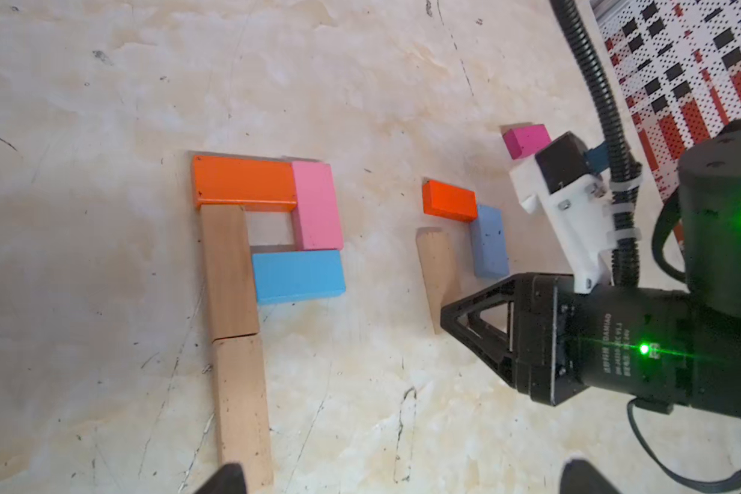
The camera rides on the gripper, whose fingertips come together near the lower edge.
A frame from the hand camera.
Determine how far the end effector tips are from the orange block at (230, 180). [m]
About 0.210 meters.
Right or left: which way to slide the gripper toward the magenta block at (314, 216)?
Left.
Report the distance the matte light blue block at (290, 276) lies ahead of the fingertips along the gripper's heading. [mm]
About 158 millimeters.
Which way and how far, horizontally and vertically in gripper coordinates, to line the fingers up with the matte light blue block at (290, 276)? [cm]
Left 7.0 centimeters / down 3.7 centimeters.
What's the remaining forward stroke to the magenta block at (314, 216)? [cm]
About 19.2 centimeters.
